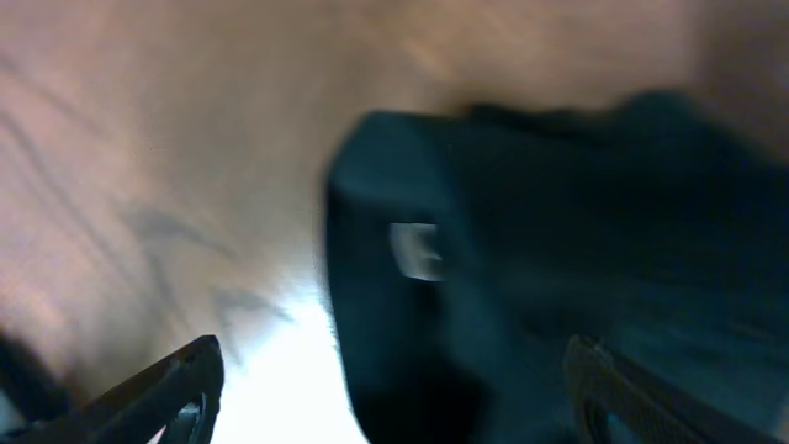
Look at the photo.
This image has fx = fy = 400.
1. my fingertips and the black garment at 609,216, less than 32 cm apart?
Yes
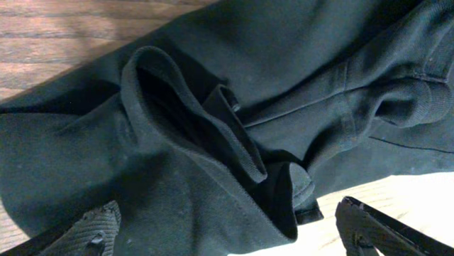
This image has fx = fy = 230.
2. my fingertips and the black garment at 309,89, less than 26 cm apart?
Yes
